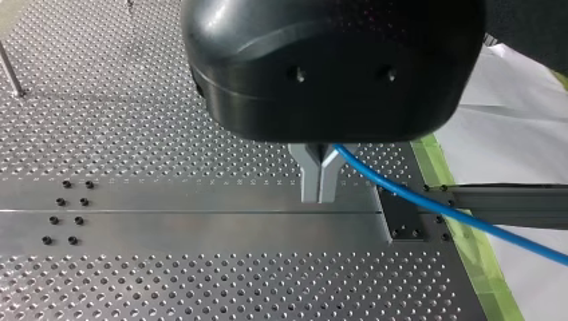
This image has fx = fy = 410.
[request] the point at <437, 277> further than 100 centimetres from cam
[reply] nope
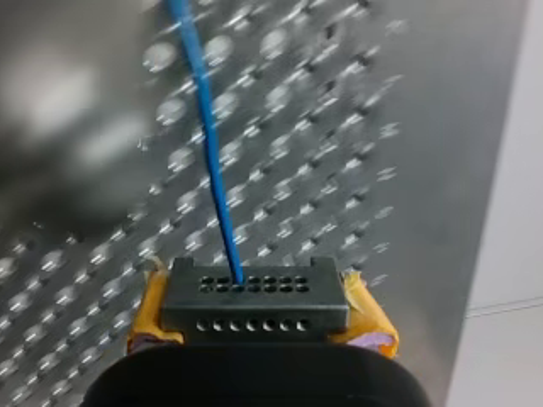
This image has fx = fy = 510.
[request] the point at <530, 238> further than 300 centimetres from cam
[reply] nope
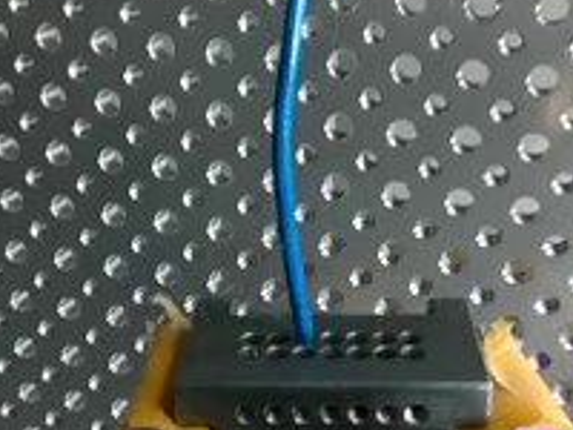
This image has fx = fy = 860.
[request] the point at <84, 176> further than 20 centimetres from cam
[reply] yep
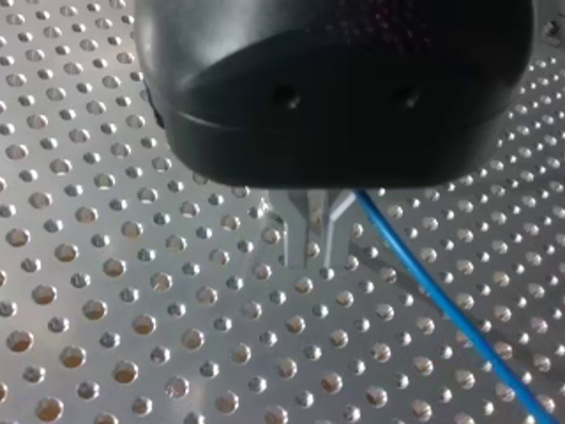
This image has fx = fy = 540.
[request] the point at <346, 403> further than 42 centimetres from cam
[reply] nope
